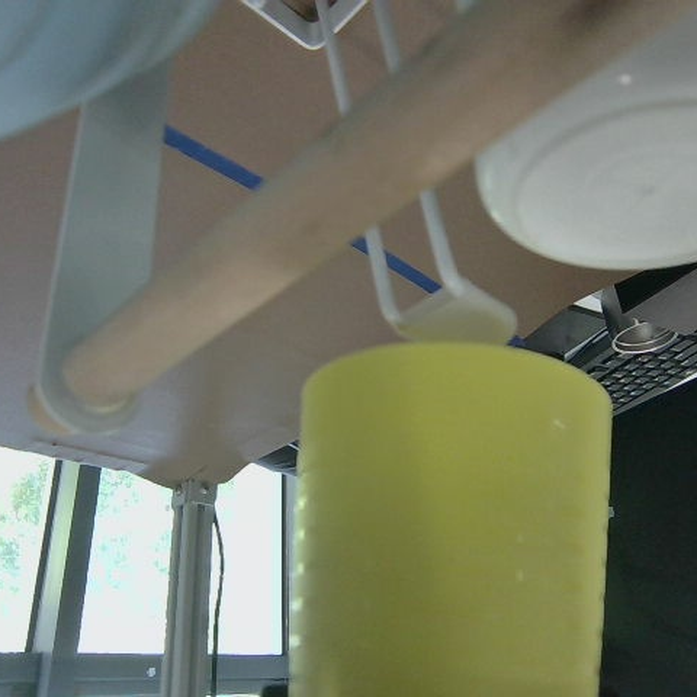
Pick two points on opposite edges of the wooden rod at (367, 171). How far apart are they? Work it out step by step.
Real span ≈ 1.2 cm
Endpoints: (335, 125), (395, 212)
Span in pixels = sqrt((395 - 335)^2 + (212 - 125)^2) = 106 px
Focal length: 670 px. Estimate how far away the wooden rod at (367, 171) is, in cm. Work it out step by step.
Depth = focal length * real span / span in pixels = 670 * 1.2 / 106 = 7.6 cm
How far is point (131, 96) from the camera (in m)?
0.165
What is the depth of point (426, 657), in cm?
10.6
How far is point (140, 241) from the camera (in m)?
0.149
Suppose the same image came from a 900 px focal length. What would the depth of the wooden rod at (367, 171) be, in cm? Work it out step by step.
Depth = focal length * real span / span in pixels = 900 * 1.2 / 106 = 10.2 cm
